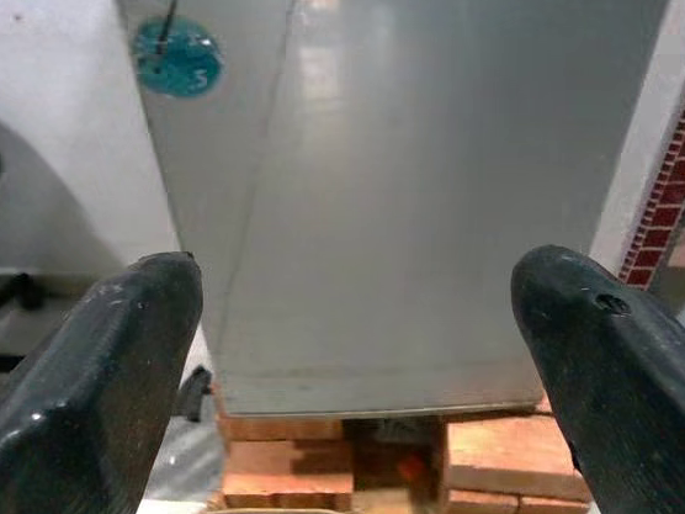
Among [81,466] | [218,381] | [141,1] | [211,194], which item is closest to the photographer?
[81,466]

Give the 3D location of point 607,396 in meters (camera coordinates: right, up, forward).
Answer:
(0.039, -0.020, 0.074)

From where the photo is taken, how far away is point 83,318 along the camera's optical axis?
0.069 m

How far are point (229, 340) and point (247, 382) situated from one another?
0.083 meters

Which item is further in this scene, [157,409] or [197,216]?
[197,216]

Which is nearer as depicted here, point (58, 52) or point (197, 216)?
point (197, 216)

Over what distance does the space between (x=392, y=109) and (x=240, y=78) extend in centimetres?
13.4

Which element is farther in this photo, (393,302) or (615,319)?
(393,302)

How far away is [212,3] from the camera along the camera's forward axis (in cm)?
38.2

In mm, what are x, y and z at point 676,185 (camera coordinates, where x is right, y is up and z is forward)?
(609, 130, 915)

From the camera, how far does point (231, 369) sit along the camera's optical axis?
63.9 cm

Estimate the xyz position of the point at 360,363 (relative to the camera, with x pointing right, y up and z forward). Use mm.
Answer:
(23, -135, 640)

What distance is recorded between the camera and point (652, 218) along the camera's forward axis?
0.958 m

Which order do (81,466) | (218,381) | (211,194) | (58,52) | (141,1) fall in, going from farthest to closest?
(58,52)
(218,381)
(211,194)
(141,1)
(81,466)

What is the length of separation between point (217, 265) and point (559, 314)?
0.482 metres

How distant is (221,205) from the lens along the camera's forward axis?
0.492 meters

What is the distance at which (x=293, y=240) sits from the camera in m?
0.521

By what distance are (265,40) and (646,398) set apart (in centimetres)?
40.0

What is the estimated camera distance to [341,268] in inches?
21.42

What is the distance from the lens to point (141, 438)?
72 mm

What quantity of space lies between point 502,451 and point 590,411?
2.238 ft

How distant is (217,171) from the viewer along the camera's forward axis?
18.50 inches
